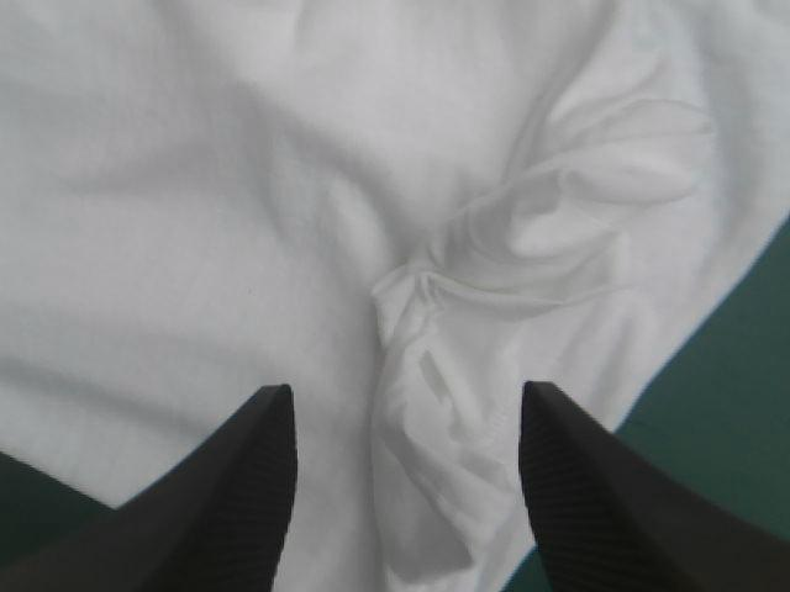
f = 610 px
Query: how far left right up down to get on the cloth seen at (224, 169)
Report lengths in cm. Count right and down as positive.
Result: [-6.1, -3.0]
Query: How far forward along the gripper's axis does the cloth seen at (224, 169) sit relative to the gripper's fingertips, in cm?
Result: 10.9
